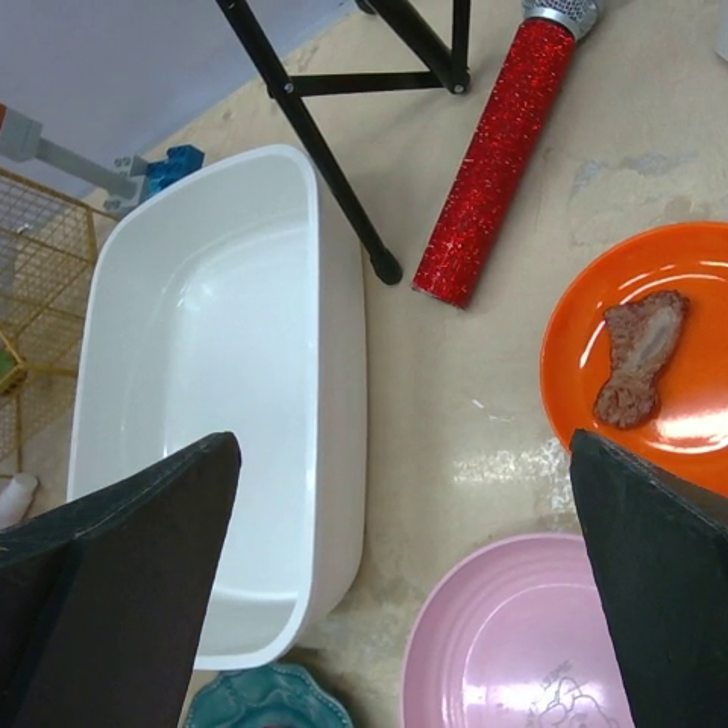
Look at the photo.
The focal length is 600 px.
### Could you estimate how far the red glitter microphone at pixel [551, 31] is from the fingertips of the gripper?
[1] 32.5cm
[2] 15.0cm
1

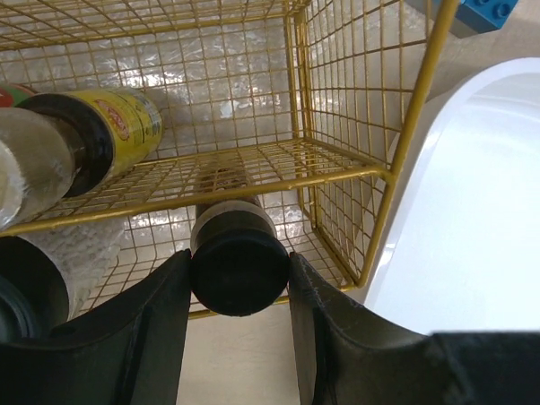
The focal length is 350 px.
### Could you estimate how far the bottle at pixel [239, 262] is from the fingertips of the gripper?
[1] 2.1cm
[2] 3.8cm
1

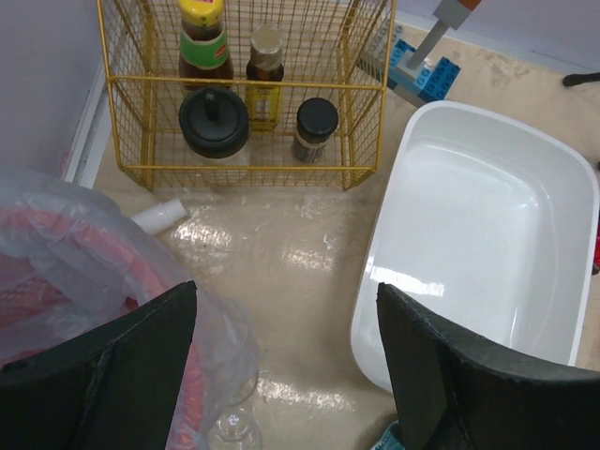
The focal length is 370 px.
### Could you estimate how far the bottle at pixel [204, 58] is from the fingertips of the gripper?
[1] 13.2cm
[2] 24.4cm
2

